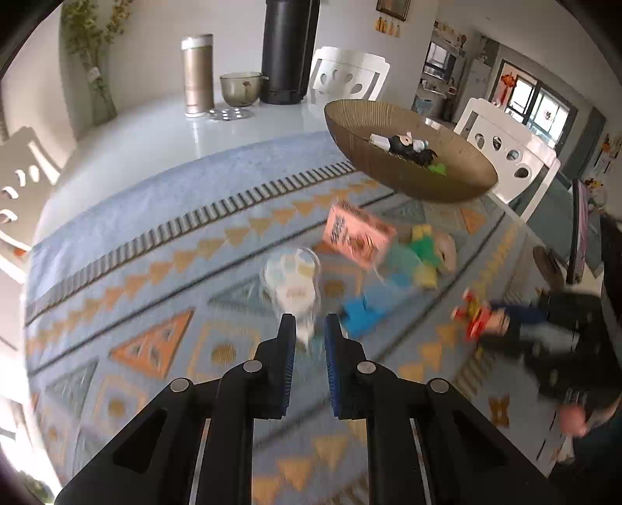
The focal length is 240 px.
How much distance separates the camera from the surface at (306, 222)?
23.2 cm
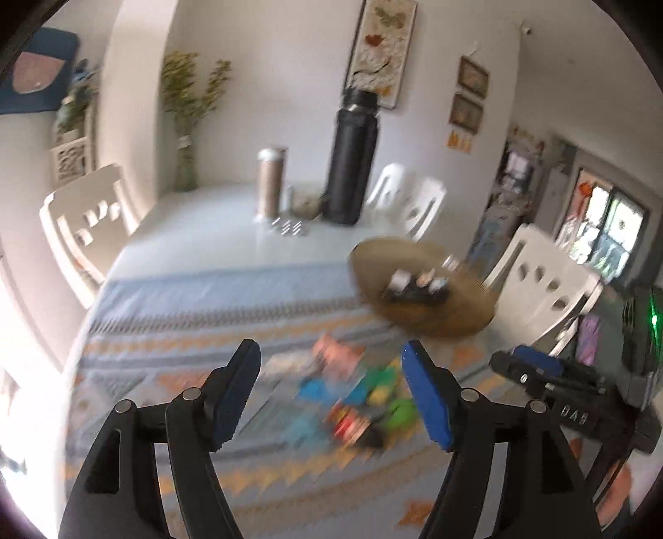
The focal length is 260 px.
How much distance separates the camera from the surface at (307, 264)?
50.2 cm
